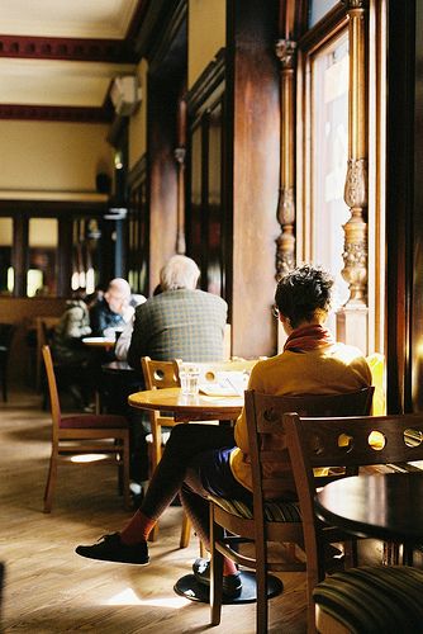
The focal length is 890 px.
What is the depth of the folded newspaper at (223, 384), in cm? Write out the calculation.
Edge pixels: (199, 385), (247, 385)
Physical span ≈ 21.0 cm
Span in pixels = 247 − 199 = 48 px
Depth = focal length × physical span / span in pixels = 890 × 21.0 / 48 = 389.4 cm
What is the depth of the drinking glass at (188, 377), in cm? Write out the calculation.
Edge pixels: (188, 363), (188, 395)
Physical span ≈ 13.9 cm
Span in pixels = 395 − 363 = 32 px
Depth = focal length × physical span / span in pixels = 890 × 13.9 / 32 = 386.6 cm
